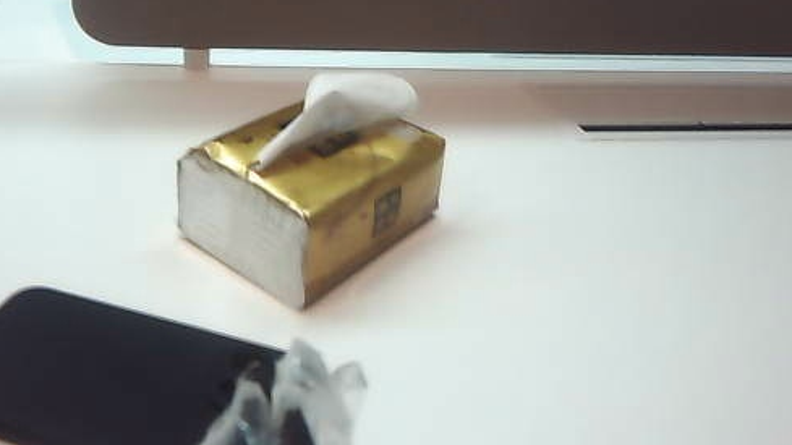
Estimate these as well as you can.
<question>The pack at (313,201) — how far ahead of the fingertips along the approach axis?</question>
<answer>The along-axis distance from the fingertips to the pack at (313,201) works out to 24.7 cm.</answer>
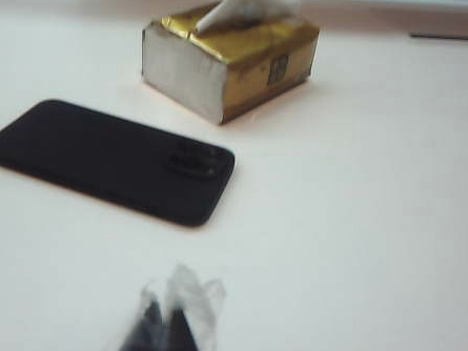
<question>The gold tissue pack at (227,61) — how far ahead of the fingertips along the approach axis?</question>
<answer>The along-axis distance from the fingertips to the gold tissue pack at (227,61) works out to 28.0 cm.</answer>
